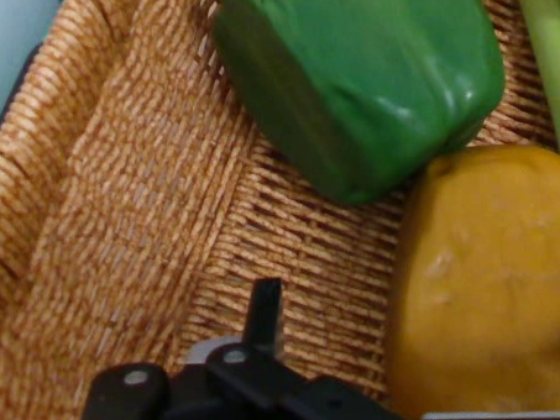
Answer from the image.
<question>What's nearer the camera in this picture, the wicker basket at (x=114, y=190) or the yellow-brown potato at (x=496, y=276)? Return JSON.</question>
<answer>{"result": "yellow-brown potato"}</answer>
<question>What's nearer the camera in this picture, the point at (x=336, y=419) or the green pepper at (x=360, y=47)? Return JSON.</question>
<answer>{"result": "point at (x=336, y=419)"}</answer>
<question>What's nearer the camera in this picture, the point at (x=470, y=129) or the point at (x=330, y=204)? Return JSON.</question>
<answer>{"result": "point at (x=470, y=129)"}</answer>
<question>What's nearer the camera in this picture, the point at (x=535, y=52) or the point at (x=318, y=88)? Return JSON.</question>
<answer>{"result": "point at (x=318, y=88)"}</answer>
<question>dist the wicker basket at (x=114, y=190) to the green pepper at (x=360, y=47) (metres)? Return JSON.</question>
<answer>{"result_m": 0.080}</answer>
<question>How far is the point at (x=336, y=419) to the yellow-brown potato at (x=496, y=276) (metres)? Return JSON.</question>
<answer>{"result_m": 0.090}</answer>
